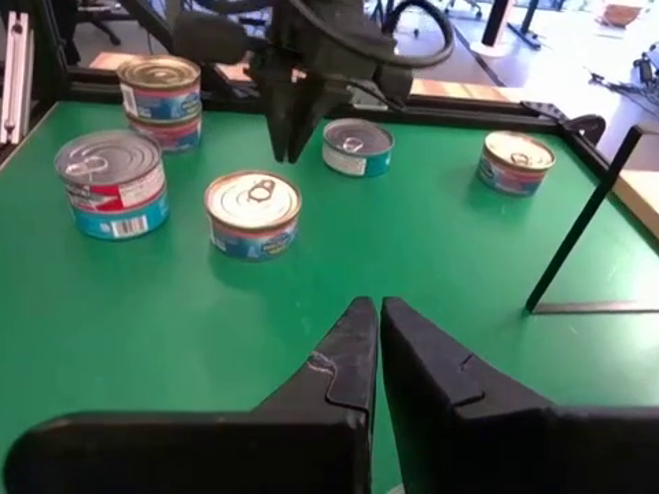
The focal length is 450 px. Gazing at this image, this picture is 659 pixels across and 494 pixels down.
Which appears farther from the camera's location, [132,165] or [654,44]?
[654,44]

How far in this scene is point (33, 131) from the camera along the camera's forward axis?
1.722 ft

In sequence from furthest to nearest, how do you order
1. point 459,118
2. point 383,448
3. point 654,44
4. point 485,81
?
point 654,44, point 485,81, point 459,118, point 383,448

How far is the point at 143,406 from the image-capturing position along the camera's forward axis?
0.966 ft

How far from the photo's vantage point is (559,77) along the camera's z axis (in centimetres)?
345.3

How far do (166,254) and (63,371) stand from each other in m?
0.13

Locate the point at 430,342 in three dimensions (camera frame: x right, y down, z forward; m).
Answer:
(0.018, 0.017, 0.079)

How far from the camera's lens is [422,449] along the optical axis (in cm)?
7.3

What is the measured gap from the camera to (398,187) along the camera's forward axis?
1.708ft

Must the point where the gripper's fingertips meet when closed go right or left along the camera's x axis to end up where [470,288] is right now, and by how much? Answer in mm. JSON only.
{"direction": "right", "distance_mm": 115}

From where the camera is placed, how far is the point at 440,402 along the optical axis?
0.06 m

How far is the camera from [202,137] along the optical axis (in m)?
0.55

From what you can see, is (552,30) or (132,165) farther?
(552,30)

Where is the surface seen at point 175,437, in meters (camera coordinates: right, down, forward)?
(-0.012, 0.015, 0.035)

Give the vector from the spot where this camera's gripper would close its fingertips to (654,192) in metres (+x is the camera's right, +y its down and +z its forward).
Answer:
(0.197, -0.053, 0.172)

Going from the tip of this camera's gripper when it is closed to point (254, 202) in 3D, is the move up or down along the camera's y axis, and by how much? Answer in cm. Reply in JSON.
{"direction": "up", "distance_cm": 5.7}

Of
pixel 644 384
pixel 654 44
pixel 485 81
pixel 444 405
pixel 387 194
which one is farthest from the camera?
pixel 654 44

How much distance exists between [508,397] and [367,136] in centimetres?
50.4

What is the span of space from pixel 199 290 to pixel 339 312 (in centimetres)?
11.7

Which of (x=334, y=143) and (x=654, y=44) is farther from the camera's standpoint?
(x=654, y=44)

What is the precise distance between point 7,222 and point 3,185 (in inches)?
2.42

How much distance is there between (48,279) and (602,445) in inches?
16.20

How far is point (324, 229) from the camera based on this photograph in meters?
0.45

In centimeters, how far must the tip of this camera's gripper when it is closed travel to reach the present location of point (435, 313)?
28.6

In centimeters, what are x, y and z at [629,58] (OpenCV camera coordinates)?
(261.5, -164.4, 376.3)

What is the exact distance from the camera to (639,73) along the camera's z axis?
3501 mm

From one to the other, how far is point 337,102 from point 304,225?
0.14m
